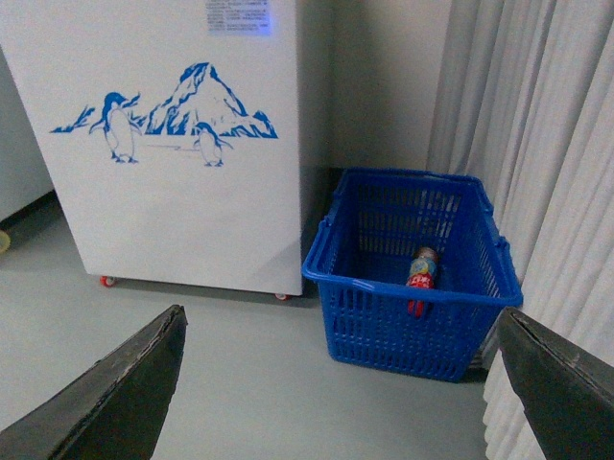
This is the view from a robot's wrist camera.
Give me the range from the camera to point column 291, row 269. [millimeters] I'd say 825 mm.
Give me the range from the camera to point column 76, row 111. [millimeters] It's 687 mm away.
is point column 531, row 379 behind point column 489, row 80 depth-wise Nope
Let me know the depth of point column 267, row 203. [millimeters] Its depth is about 741 mm.
Which is nearest the camera out of point column 210, row 28 and point column 460, row 244? Point column 210, row 28 is closest.
Distance from point column 489, row 80 to point column 460, row 244? [millimeters] Best guess: 355 mm.
